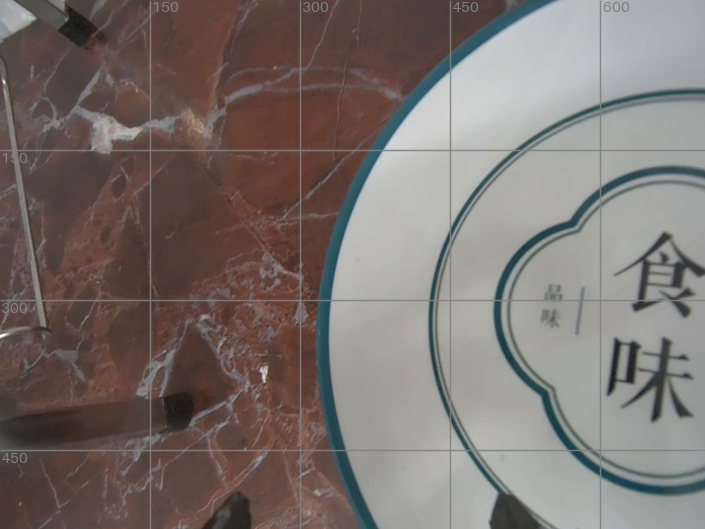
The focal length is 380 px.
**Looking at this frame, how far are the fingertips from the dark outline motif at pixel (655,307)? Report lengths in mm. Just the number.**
101

